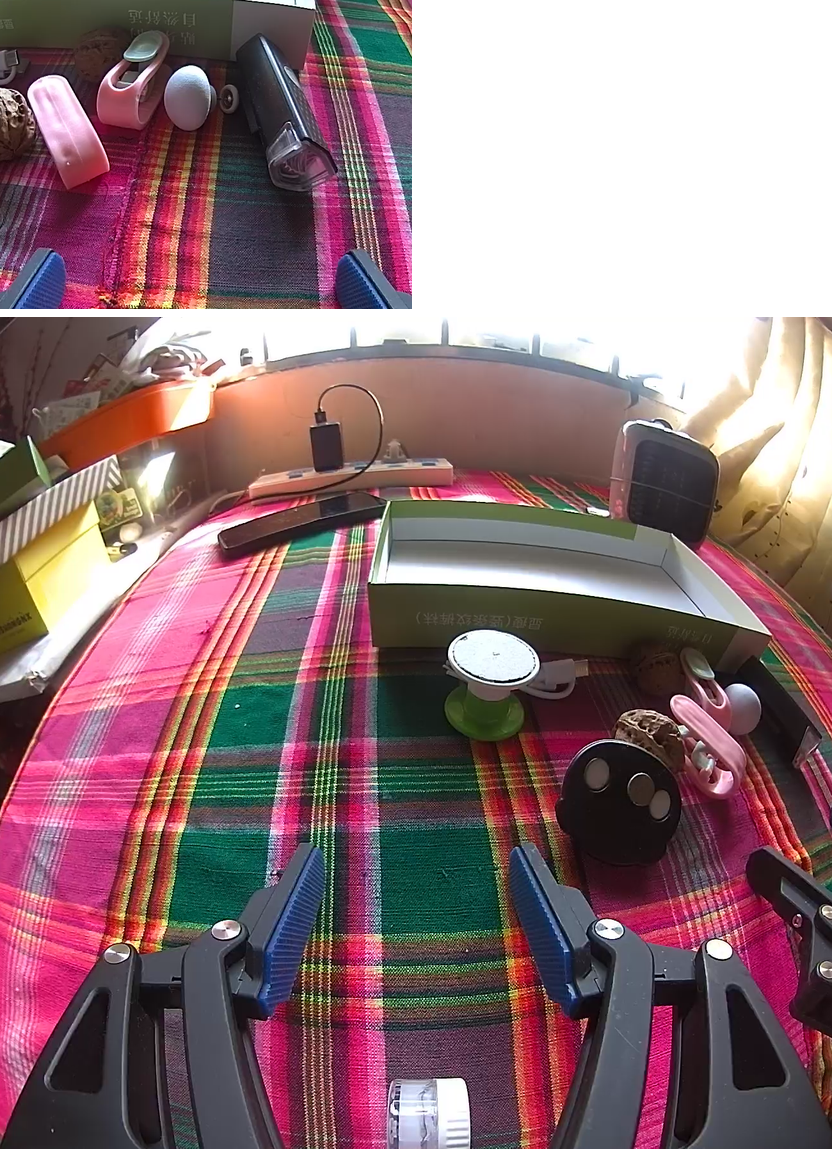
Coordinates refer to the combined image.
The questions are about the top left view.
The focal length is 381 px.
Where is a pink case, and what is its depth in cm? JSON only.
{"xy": [67, 134], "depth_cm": 13.0}
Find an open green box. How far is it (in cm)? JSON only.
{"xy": [138, 17], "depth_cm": 17.4}
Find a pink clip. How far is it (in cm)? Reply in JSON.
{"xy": [132, 91], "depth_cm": 14.7}
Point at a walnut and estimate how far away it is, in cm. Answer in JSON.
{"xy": [5, 125], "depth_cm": 13.4}
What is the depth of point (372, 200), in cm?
13.6
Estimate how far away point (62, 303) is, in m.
0.111
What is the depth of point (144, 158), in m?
0.151
